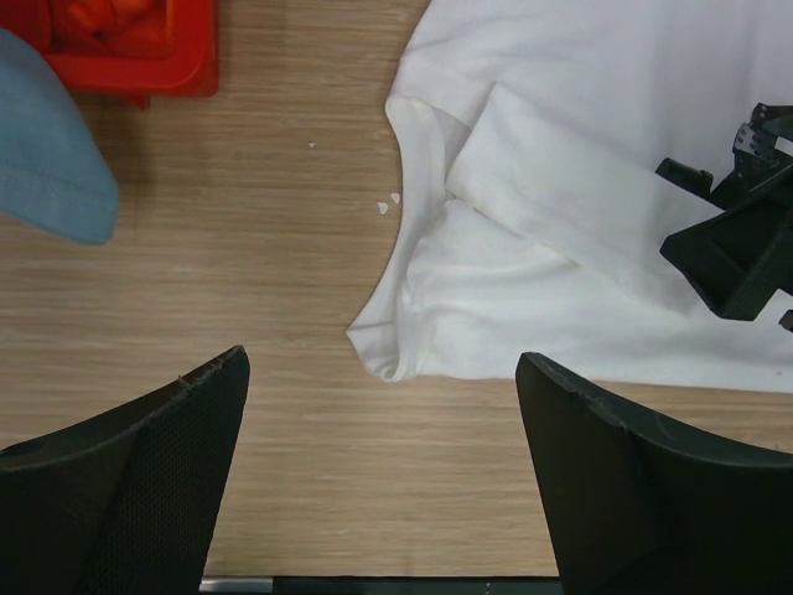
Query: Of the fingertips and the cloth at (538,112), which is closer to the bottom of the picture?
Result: the fingertips
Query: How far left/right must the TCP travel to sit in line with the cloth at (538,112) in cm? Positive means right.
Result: 9.5
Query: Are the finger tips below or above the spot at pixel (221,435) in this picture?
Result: above
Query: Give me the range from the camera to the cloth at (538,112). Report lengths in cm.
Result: 30.9
